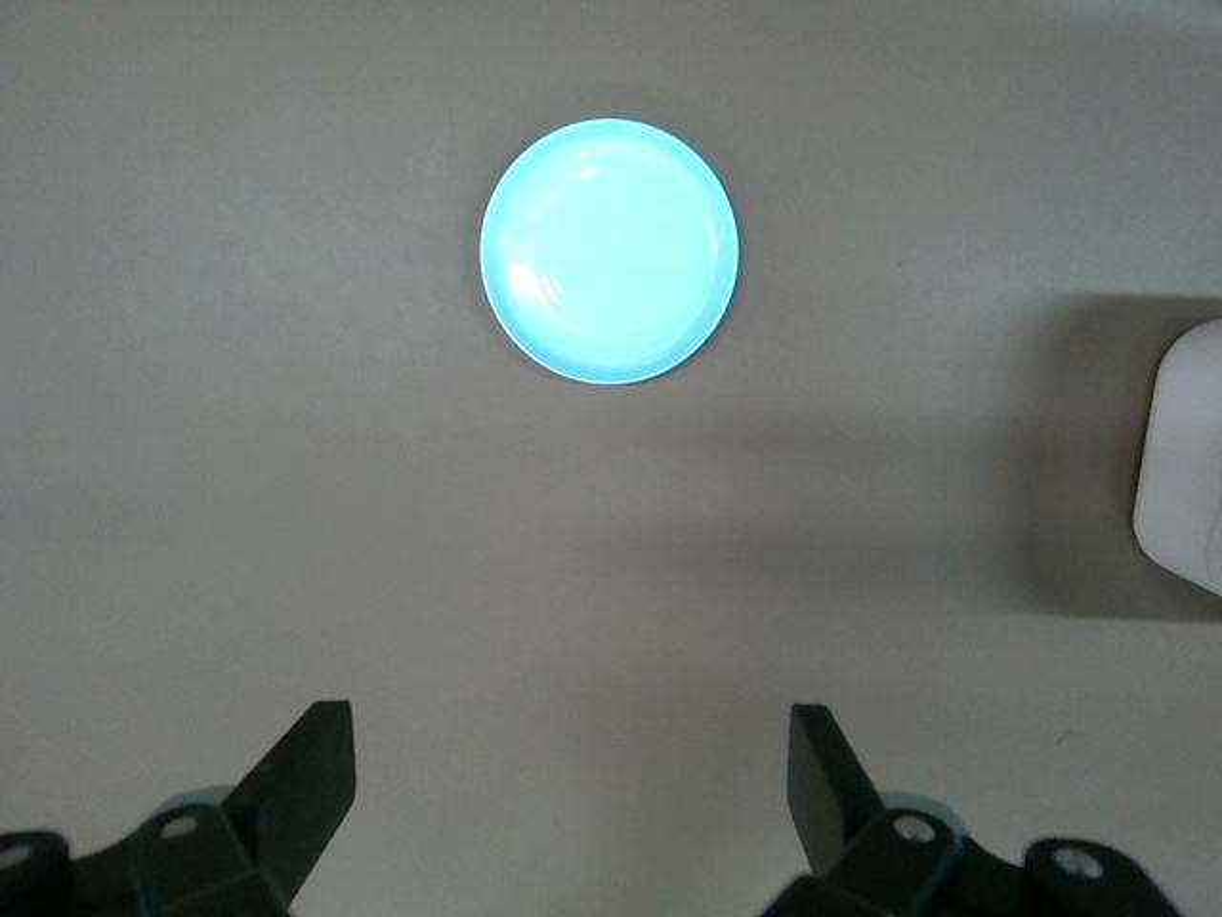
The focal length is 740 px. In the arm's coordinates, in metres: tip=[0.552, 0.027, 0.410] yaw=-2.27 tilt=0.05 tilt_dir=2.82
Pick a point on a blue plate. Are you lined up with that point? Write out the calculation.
Blue plate: at (608, 243)
Where the gripper would land: (595, 477)
Offset right in the image ≈ 0.014 m
Offset up in the image ≈ 0.174 m
Image right, in the arm's axes = (cos(yaw), sin(yaw)) = (cos(-2.27), sin(-2.27)) = (-0.644, -0.765)
Image up, in the arm's axes = (-sin(yaw), cos(yaw)) = (0.765, -0.644)
Move = offset right × image right + offset up × image up = 0.014 × (-0.644, -0.765) + 0.174 × (0.765, -0.644) = (0.124, -0.123) m
New position = tip + move = (0.552, 0.027) + (0.124, -0.123) = (0.676, -0.096) m
Length of the move = √(0.124² + (-0.123)²) = 0.175 m
Lined up (within 0.02 m)? 0.175 ≥ 0.02, so no
